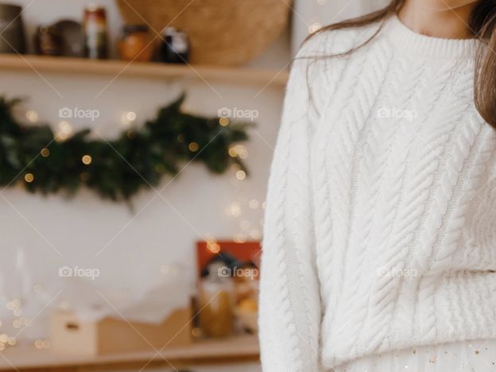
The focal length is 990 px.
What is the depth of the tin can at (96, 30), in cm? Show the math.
Opposite edges: (94, 7), (98, 60)
Actual size ≈ 16.3 cm
Size in pixels = √((98 − 94)² + (60 − 7)²) = 53 px
Depth = focal length × actual size ÷ size in pixels = 990 × 16.3 ÷ 53 = 304.5 cm
